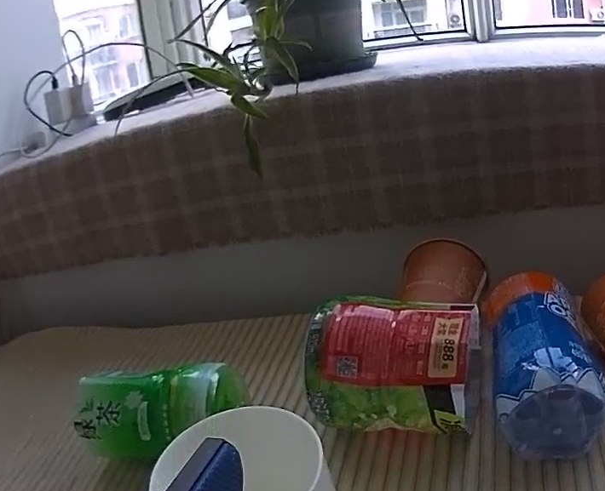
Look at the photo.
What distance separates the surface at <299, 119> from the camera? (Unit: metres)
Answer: 0.453 metres
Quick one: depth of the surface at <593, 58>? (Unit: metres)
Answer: 0.401 metres
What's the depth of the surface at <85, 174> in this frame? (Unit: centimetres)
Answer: 53.1 centimetres
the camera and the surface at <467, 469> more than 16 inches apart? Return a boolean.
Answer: false
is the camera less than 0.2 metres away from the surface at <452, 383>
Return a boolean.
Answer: false
